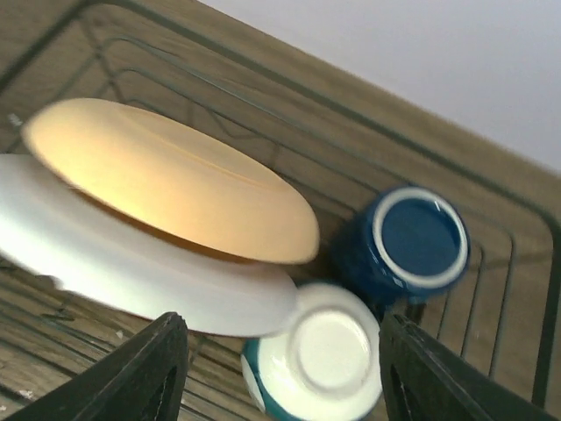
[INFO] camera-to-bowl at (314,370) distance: 8.7 inches
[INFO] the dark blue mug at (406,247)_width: 3.7 inches
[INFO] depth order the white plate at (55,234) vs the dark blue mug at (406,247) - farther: The dark blue mug
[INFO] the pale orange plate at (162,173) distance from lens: 6.1 inches
